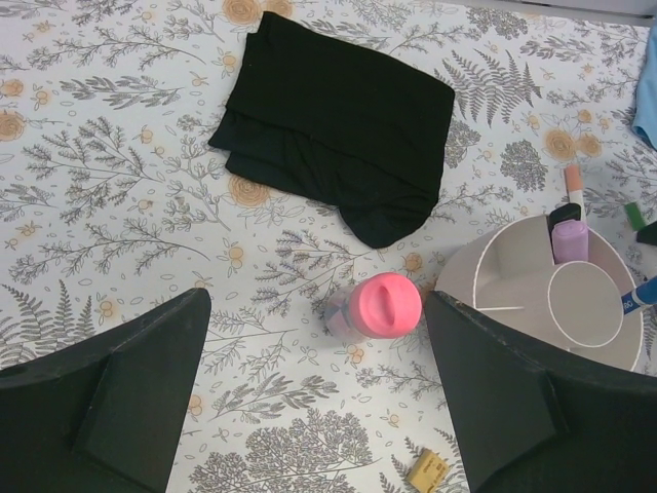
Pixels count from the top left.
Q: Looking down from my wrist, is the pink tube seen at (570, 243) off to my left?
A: No.
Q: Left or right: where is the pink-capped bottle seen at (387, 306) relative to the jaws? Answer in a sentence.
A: Relative to the gripper, the pink-capped bottle seen at (387, 306) is on the right.
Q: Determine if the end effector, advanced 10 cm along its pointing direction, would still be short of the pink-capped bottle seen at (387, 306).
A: No.
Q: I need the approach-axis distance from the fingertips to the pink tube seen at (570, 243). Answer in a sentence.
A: The forward offset of the pink tube seen at (570, 243) from the gripper's fingertips along the gripper's pointing direction is 111 mm.
